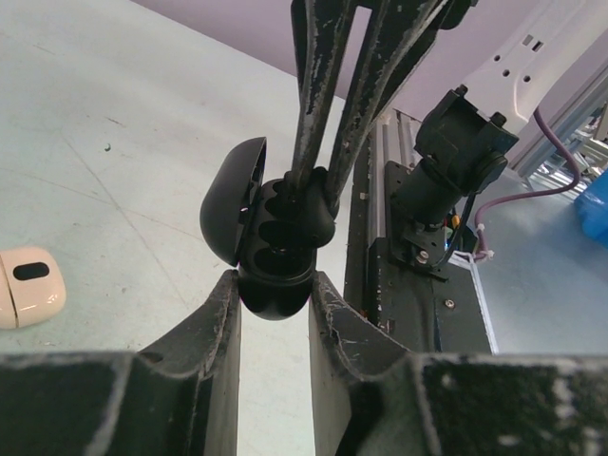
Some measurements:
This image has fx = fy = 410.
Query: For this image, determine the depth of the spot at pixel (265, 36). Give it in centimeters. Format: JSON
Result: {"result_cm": 68.2}
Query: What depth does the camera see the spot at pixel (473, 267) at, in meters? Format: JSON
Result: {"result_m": 0.477}
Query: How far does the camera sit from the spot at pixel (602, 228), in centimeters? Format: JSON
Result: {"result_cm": 66.4}
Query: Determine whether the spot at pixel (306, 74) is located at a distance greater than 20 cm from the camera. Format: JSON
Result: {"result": false}
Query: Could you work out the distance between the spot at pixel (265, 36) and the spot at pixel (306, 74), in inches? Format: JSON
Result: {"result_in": 25.3}
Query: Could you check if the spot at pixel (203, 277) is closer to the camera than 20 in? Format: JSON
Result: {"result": true}
